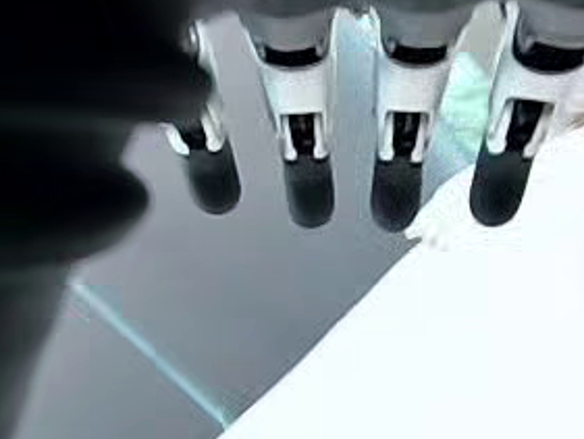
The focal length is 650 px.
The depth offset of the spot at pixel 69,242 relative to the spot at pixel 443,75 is -3.8 inches.
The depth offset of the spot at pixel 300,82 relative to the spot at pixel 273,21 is 1.3 inches.
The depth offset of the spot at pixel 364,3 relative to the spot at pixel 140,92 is 1.1 inches.
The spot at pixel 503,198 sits 6.8 inches from the camera.
